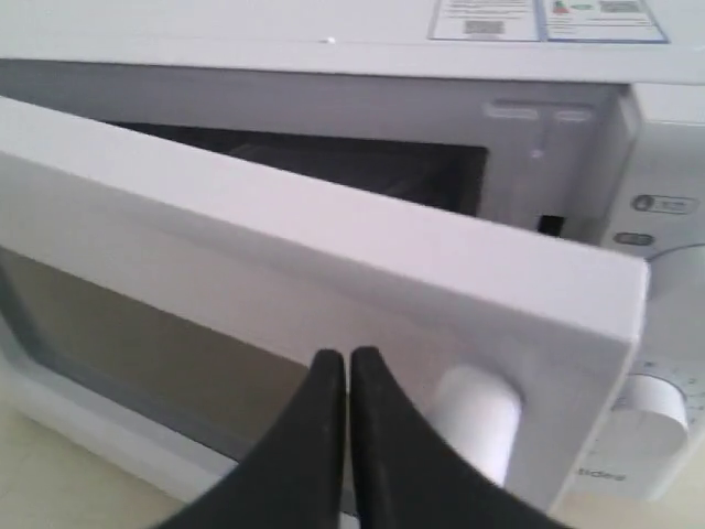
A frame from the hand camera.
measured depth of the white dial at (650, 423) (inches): 9.3
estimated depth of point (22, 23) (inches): 10.9
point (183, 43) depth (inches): 9.6
